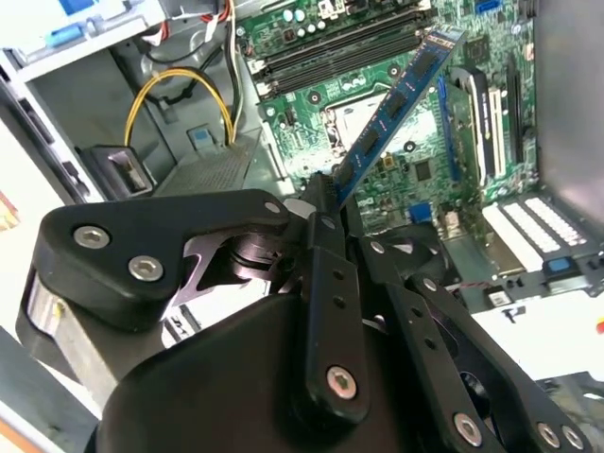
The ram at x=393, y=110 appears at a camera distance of 0.145 meters.
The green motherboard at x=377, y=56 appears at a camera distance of 0.323 meters.
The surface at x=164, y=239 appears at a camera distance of 0.083 meters.
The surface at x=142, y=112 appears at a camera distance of 0.353 meters.
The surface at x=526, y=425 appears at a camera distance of 0.080 meters.
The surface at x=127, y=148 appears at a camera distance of 0.229 meters.
